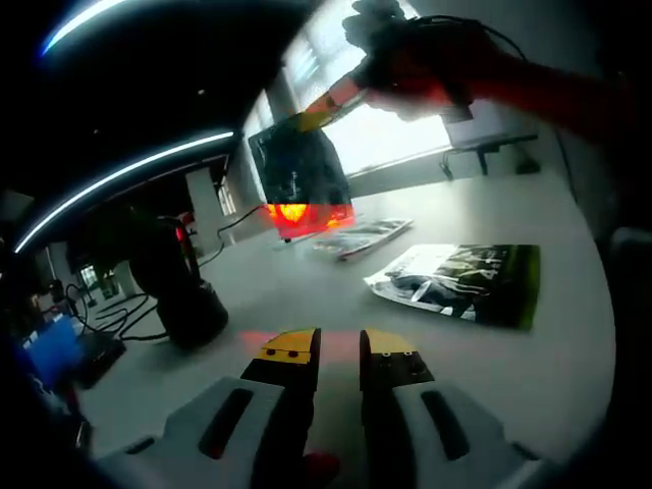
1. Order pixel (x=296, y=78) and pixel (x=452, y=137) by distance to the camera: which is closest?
pixel (x=452, y=137)
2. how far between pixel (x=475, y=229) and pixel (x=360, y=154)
about 168.8 centimeters
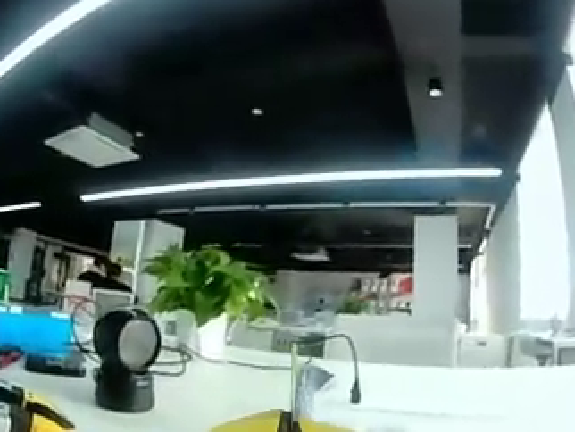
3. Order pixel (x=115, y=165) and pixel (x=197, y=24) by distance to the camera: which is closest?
pixel (x=197, y=24)
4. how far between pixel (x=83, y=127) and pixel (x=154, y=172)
about 135.8 centimeters
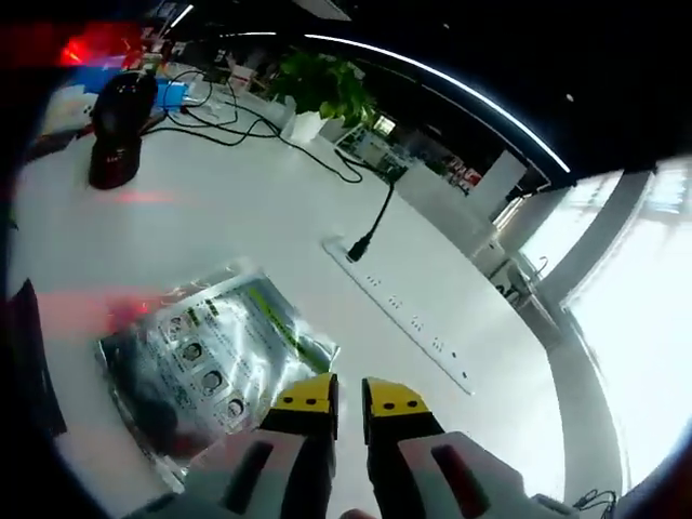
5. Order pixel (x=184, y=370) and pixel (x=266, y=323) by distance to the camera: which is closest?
pixel (x=184, y=370)
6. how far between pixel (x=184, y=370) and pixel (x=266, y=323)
about 7.2 centimeters
